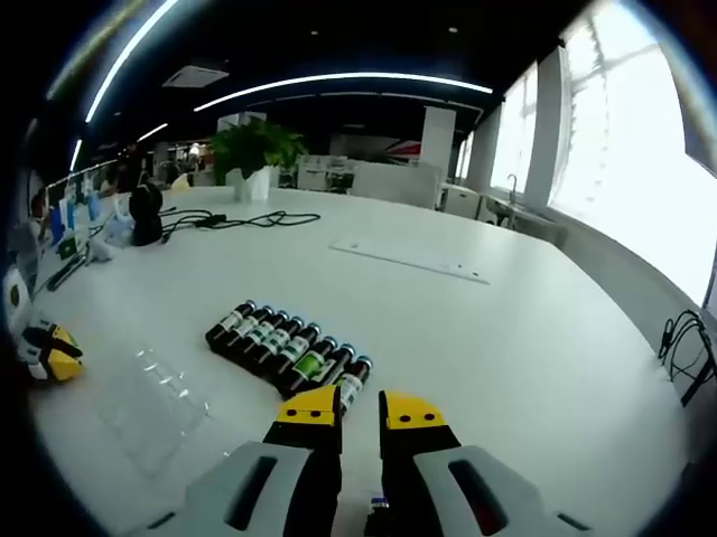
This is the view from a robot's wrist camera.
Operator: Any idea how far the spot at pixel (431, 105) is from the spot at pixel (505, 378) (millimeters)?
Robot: That's roughly 6117 mm.
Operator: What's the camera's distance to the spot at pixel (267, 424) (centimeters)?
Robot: 13.4 cm, roughly.
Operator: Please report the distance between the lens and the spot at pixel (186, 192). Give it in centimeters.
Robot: About 98.3 cm from the camera.
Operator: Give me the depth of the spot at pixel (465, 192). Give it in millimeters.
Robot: 2684 mm, roughly.
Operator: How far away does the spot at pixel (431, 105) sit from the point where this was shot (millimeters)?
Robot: The spot at pixel (431, 105) sits about 4448 mm away.
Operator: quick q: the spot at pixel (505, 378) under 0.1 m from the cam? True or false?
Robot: False.
